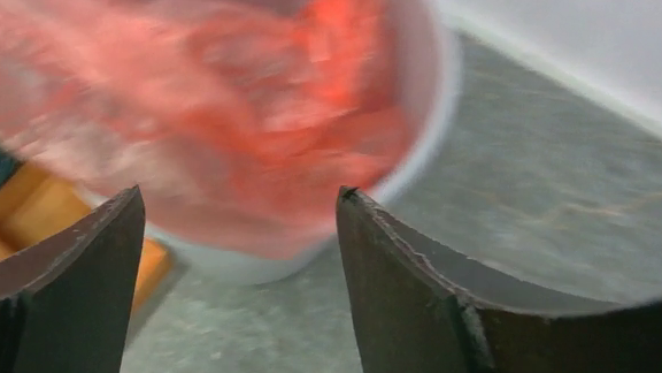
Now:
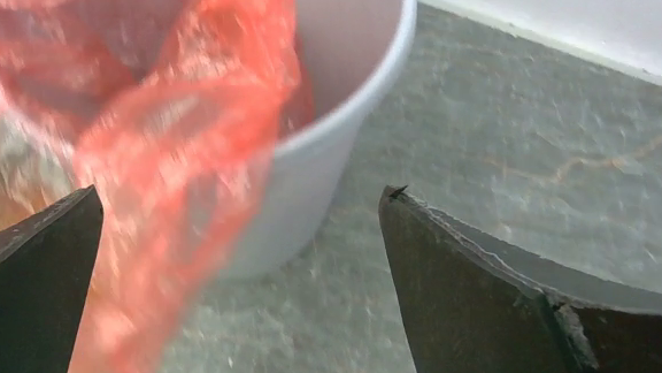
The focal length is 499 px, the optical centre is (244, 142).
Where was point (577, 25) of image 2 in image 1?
[595, 68]
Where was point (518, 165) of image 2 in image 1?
[512, 202]
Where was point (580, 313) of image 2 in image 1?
on the gripper
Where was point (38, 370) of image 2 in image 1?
on the gripper
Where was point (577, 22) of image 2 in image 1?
[596, 65]
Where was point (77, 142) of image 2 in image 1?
moved
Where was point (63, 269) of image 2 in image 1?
on the gripper
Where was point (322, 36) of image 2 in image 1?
hidden
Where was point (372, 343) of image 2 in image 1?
[348, 355]
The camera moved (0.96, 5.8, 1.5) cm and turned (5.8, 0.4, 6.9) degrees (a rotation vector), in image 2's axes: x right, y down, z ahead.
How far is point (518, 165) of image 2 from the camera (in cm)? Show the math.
In image 1: (512, 202)
Lens distortion: small
Without the rotation = (512, 202) rotated by (-5.8, -0.4, -6.9) degrees = (520, 221)
Shift in y = 221 - 165 = 56 px
Pixels from centre = 221 - 142 = 79 px
Depth = (focal length * move down - pixels from centre * move ahead) / shift = (499 * 5.8 - 79 * 1.5) / 56 = (2894.2 - 118.5) / 56 = 2775.7 / 56 = 49.6 cm
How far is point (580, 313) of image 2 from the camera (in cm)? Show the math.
In image 1: it moves with the camera, so can't triangulate
Depth by eye: about 6.1 cm
